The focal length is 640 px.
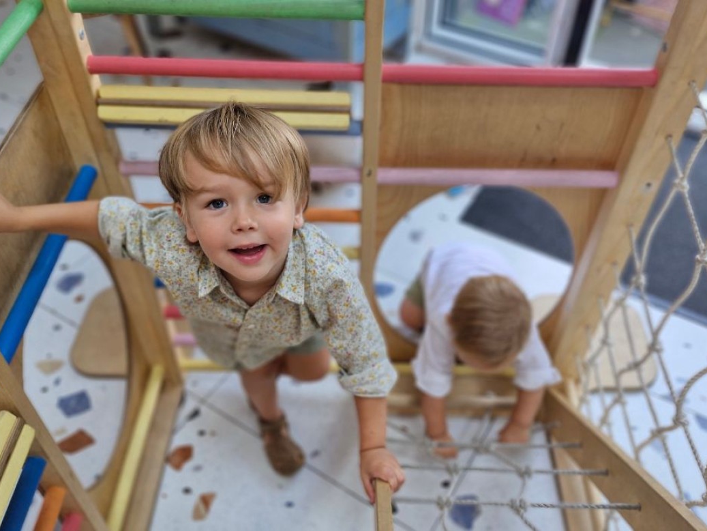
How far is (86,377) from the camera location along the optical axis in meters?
1.38

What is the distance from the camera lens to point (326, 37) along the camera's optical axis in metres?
2.03

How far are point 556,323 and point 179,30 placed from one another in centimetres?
189

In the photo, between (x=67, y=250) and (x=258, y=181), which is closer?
(x=258, y=181)

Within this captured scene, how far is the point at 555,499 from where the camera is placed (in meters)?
1.21

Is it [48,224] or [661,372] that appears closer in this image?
[48,224]

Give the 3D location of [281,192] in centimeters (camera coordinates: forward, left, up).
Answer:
(65, 7, 7)

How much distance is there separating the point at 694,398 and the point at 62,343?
138cm

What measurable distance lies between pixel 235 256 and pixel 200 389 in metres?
0.78

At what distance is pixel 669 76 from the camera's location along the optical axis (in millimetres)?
819

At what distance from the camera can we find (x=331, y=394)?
1363 mm

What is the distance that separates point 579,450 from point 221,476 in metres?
0.66

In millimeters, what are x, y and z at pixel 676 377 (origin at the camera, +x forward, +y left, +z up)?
(1394, -697, -242)

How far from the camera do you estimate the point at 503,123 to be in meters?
0.92

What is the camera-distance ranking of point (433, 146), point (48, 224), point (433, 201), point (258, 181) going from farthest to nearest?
point (433, 201) → point (433, 146) → point (48, 224) → point (258, 181)

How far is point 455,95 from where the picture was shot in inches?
35.0

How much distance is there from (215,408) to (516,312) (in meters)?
0.67

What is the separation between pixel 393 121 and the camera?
0.92 meters

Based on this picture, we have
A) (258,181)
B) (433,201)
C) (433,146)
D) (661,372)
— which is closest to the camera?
(258,181)

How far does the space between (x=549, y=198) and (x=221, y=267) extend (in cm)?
57

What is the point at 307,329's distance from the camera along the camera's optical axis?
83 centimetres

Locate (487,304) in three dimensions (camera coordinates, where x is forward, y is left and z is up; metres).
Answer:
(1.03, -0.21, -0.06)

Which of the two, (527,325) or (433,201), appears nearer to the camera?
(527,325)
